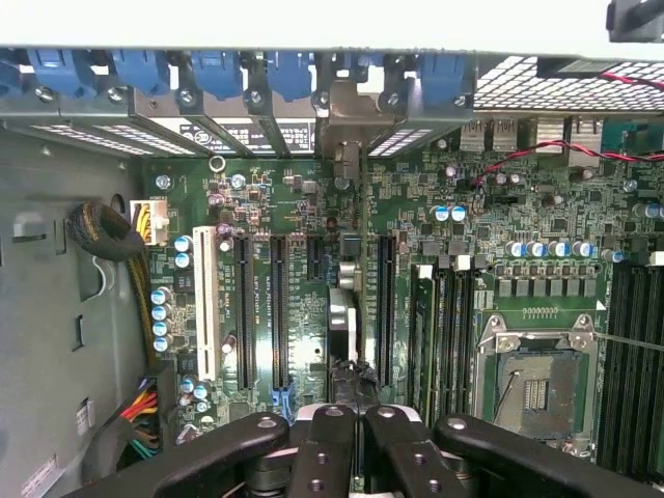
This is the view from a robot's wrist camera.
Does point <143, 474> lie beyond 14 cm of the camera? no
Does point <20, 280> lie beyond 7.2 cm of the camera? yes
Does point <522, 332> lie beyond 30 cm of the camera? no
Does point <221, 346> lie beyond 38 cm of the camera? no
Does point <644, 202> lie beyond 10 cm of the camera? yes
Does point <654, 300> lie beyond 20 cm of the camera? yes
